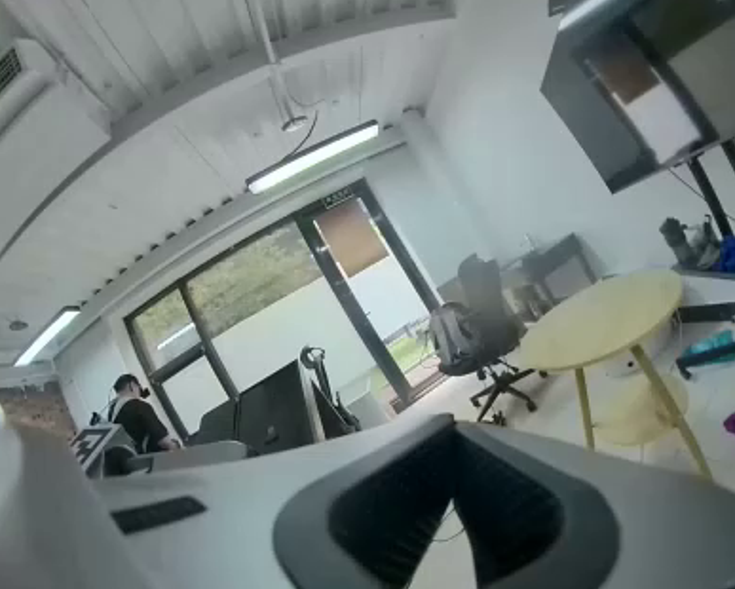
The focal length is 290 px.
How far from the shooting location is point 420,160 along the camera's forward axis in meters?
2.758

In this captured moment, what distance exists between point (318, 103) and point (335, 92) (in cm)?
21.1

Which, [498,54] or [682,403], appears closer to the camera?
[682,403]

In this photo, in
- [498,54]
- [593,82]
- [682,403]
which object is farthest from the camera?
[498,54]

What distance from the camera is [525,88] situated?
127.4 centimetres

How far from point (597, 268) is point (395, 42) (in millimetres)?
2194

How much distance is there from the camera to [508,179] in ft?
6.231

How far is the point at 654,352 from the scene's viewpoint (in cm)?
102.3

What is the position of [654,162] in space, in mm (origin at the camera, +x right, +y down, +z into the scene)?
(963, -460, 601)

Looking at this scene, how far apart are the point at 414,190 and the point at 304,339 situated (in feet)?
6.263

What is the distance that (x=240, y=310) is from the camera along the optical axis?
3064mm

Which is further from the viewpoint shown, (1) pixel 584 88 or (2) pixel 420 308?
(2) pixel 420 308

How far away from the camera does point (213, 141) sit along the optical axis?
1.951 m

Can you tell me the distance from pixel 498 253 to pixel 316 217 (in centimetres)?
194.0

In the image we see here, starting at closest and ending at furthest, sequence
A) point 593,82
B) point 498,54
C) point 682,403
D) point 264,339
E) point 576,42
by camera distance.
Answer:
point 682,403 < point 576,42 < point 593,82 < point 498,54 < point 264,339

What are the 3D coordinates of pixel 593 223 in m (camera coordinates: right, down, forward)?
(1.346, -0.428, 1.336)

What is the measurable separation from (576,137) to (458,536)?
195.1cm

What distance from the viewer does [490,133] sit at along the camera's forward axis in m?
1.803

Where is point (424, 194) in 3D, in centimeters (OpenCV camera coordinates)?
(56.4, -104.6, 283.9)

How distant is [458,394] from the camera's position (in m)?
2.390

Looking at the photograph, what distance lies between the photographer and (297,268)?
3.066 meters

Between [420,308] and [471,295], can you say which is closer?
[471,295]

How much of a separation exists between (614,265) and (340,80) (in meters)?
2.366
